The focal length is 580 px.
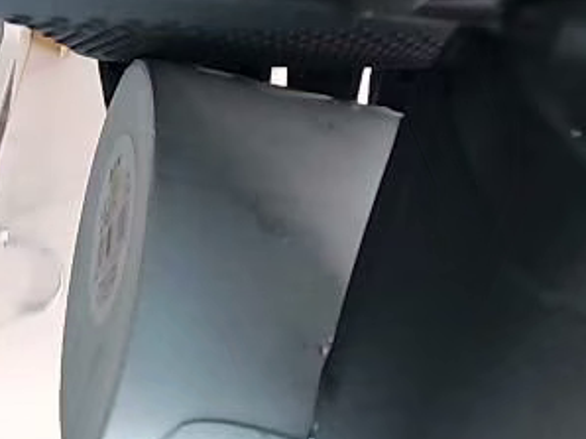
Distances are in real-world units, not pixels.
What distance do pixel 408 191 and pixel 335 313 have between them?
26 millimetres

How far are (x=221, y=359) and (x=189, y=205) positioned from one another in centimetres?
2.1

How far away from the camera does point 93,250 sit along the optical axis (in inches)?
3.86

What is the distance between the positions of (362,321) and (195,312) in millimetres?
24

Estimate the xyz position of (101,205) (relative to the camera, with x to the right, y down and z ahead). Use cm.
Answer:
(-3.3, -0.2, 9.8)

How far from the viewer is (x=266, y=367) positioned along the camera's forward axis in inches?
3.11

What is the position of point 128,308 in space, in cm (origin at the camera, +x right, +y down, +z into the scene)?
(-2.2, 1.2, 7.8)

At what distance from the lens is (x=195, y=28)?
6.9 centimetres

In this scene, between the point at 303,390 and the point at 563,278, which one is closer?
the point at 563,278

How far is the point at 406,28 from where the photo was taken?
0.210 ft

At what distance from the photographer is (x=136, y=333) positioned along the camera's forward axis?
7.7 centimetres

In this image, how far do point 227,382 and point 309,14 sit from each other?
4.8 cm

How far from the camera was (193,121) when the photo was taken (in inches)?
3.25

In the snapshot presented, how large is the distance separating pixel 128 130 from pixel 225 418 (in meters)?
0.04

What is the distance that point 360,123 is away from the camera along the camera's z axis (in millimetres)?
92

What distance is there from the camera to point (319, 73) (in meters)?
0.10

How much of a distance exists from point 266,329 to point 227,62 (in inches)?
1.65

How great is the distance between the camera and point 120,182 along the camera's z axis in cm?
8.9

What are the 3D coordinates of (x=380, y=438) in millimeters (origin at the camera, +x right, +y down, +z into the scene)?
(9, 23, 63)

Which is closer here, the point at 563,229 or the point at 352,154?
the point at 563,229

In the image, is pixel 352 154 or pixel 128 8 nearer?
pixel 128 8
